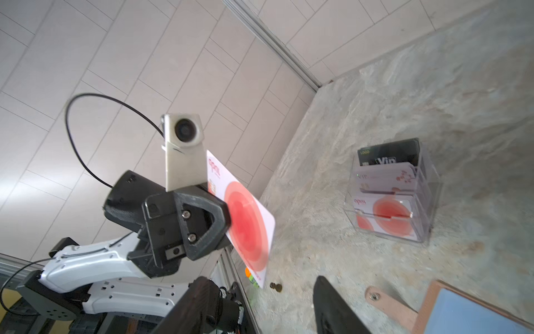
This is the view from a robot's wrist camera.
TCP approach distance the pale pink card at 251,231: 3.4 cm
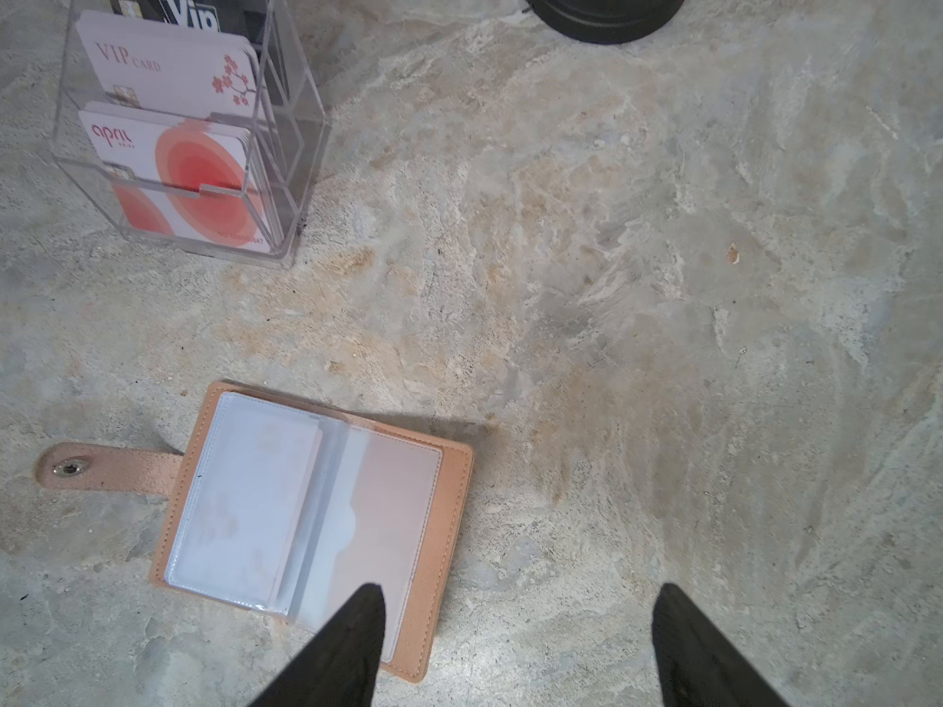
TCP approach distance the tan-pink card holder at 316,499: 10.3 cm
